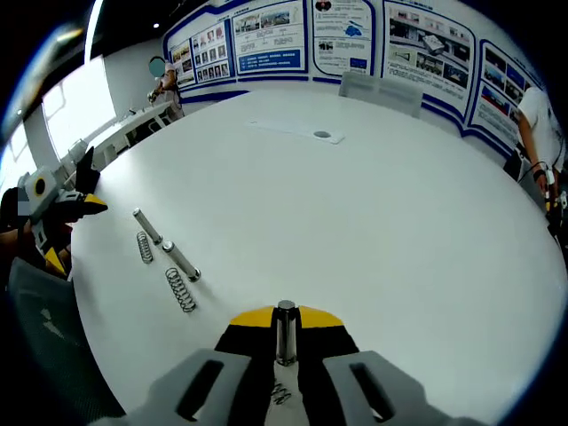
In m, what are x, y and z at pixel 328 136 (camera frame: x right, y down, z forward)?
(0.095, -0.191, 0.395)

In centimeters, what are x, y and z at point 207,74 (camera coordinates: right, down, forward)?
(-142.3, -256.0, 235.6)

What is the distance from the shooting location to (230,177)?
294 mm

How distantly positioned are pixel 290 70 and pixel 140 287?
8.152 feet

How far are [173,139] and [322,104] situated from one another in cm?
56.1

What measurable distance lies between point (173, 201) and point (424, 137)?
71.1 cm

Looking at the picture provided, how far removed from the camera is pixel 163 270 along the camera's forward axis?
0.181 metres

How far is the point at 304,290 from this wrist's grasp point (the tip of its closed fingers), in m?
0.043

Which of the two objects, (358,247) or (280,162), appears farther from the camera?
(280,162)

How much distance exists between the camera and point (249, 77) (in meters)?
2.081

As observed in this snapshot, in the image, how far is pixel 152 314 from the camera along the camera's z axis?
142 mm

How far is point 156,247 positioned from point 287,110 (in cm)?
57.2

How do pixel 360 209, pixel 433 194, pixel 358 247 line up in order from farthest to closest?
pixel 433 194 > pixel 360 209 > pixel 358 247

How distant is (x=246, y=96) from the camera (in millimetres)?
834

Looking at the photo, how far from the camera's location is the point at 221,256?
0.637 feet

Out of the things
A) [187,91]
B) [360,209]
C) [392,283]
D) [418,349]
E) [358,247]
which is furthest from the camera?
[187,91]

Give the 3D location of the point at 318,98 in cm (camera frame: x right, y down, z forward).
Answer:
(13.8, -54.1, 70.9)

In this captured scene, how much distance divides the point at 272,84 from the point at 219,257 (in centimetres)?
259.7

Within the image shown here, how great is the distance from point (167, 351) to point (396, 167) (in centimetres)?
44.1

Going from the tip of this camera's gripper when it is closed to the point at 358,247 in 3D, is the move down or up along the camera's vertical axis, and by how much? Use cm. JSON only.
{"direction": "up", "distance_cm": 3.1}

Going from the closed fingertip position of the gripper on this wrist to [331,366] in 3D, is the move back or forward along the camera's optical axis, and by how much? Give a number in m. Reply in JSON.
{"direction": "back", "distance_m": 0.078}

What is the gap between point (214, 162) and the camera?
1.096 ft

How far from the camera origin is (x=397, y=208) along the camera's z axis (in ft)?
0.768

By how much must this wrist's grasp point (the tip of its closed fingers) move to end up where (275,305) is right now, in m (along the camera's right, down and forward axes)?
(-0.015, 0.017, 0.031)

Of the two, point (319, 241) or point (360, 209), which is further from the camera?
point (360, 209)

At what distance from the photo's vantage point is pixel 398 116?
59.3 centimetres
